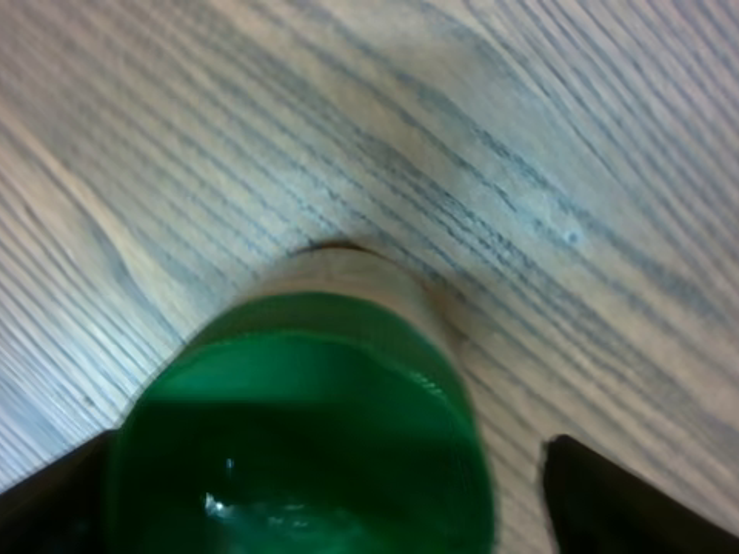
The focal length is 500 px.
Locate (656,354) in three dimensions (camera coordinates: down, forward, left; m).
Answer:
(0.024, 0.161, -0.090)

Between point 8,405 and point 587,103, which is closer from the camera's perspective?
point 587,103

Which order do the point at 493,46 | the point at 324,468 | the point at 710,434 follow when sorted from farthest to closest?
the point at 710,434 → the point at 493,46 → the point at 324,468

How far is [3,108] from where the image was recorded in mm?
150

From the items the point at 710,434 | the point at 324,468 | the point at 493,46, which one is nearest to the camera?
the point at 324,468

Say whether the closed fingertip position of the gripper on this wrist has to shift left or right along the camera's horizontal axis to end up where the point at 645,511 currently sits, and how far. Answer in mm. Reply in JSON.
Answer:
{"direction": "right", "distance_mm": 41}

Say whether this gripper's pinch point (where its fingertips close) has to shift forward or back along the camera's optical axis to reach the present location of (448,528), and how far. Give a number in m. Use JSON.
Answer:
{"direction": "back", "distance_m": 0.020}

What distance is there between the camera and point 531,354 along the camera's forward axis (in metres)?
0.162

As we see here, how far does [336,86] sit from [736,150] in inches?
4.61

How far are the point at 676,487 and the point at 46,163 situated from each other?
0.757 feet

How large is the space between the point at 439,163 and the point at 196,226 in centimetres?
7.8

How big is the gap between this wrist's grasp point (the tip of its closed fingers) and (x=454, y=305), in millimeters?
77

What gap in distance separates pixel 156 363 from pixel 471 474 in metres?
0.127

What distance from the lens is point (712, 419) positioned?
16.5 centimetres

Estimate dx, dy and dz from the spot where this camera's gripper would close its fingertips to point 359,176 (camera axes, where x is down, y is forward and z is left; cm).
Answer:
(-6.5, 5.7, -0.2)

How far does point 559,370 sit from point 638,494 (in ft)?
0.315

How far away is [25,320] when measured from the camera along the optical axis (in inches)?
6.46

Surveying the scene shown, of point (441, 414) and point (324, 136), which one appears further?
point (324, 136)

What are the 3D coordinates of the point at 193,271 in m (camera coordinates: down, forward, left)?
(-0.002, 0.159, 0.057)

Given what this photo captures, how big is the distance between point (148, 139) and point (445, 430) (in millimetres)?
129

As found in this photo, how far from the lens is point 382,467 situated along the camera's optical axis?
0.072 meters

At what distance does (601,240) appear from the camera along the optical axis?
154 mm

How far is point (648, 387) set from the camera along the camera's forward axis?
16.3 centimetres

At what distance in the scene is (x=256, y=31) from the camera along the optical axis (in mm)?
144

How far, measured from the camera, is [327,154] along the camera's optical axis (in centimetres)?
15.1

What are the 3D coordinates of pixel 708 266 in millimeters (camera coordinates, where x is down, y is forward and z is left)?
(-3, 155, -102)

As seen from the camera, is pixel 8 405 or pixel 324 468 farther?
pixel 8 405
